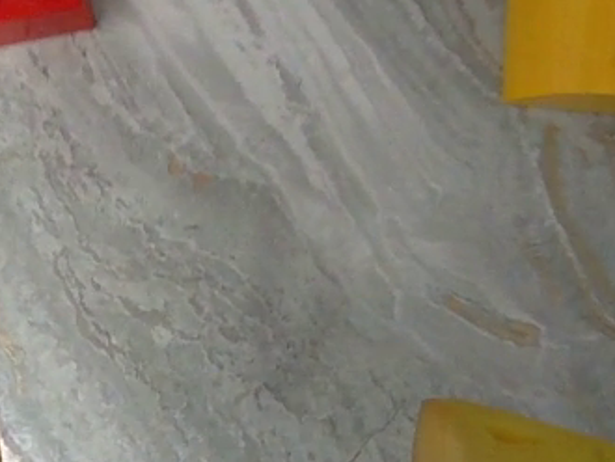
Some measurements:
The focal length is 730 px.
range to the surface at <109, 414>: 173mm
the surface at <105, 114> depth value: 175mm
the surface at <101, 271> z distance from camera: 173mm
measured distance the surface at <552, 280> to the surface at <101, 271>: 109mm
